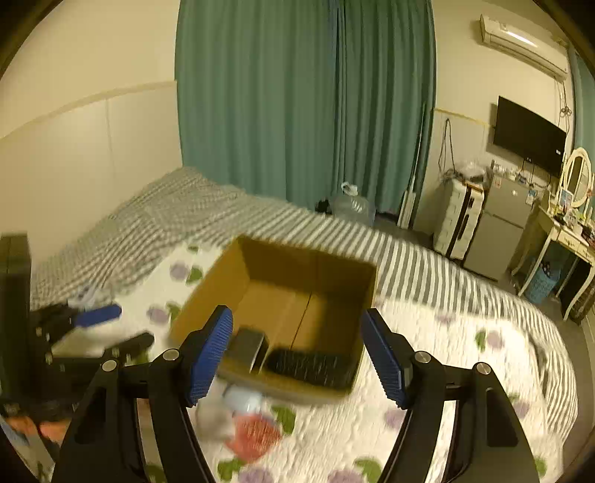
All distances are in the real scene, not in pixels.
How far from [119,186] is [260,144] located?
2.948 feet

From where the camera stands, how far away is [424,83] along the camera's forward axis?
1.346 m

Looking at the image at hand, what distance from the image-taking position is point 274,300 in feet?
1.270

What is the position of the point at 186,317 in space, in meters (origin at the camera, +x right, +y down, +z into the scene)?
(-0.139, 0.085, 0.257)

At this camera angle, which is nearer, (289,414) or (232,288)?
(289,414)

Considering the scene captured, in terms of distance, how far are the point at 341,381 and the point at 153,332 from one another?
29.8 centimetres

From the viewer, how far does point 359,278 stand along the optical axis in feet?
1.065

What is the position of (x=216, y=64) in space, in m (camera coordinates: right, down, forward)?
(-0.425, -0.974, 0.852)

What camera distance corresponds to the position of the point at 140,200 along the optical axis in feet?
2.381

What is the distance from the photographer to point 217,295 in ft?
1.048

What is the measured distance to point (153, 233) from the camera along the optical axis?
0.460m

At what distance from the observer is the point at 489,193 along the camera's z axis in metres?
1.125

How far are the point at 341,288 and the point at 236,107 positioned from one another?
1.218 metres

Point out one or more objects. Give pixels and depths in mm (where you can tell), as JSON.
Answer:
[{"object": "black keyboard-like slab", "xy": [308, 365], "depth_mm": 239}, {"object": "open cardboard box", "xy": [282, 271], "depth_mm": 371}, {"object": "small fridge", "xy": [498, 230]}, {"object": "dressing table", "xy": [558, 237]}, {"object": "small grey box", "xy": [247, 347], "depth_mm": 287}]

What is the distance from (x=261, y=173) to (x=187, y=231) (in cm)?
103.3

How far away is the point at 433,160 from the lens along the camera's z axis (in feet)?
5.278

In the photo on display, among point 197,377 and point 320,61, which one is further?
point 320,61

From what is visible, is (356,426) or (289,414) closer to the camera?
(356,426)
